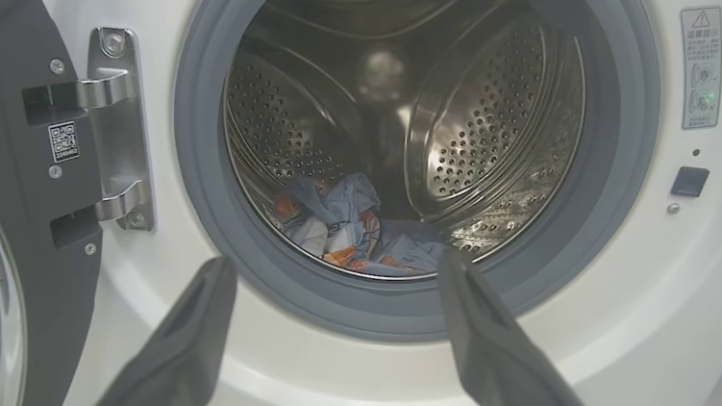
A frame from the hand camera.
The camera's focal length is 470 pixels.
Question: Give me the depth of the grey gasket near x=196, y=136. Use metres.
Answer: 0.301 metres

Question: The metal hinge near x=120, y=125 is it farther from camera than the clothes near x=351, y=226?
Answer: no

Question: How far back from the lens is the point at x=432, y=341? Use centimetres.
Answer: 39.4 centimetres

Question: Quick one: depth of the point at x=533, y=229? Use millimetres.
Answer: 396 millimetres

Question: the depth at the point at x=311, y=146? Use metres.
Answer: 0.611 metres

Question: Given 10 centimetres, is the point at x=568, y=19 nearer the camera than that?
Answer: no

